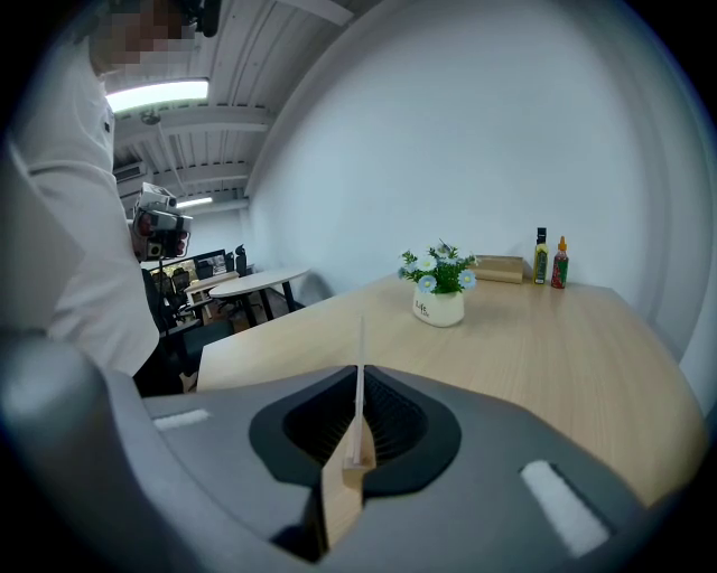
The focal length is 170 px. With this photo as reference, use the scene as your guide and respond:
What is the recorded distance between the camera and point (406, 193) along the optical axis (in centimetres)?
87.9

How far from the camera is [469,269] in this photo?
649 millimetres

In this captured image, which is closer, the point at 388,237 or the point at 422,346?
the point at 422,346

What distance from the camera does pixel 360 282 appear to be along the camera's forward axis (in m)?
1.407

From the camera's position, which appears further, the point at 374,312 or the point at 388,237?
the point at 388,237

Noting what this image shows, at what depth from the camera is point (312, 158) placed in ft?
4.640

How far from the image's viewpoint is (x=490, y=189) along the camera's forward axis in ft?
1.872

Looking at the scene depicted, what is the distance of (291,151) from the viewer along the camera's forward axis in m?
1.651

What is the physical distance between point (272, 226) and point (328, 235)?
1.727m

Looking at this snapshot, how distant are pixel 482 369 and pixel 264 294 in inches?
79.13

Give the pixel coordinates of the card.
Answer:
(359, 375)

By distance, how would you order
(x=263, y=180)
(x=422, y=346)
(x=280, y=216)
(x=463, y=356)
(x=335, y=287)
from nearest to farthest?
(x=463, y=356) → (x=422, y=346) → (x=335, y=287) → (x=280, y=216) → (x=263, y=180)

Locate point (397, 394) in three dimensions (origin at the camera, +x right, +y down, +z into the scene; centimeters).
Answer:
(1.9, 5.5, 7.4)

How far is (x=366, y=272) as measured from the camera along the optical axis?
4.312 ft

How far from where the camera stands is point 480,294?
1.592 feet

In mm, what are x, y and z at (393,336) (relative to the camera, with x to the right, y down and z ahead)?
(78, 118, 361)

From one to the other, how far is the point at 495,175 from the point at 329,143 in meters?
1.285

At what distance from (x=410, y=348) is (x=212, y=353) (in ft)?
1.664
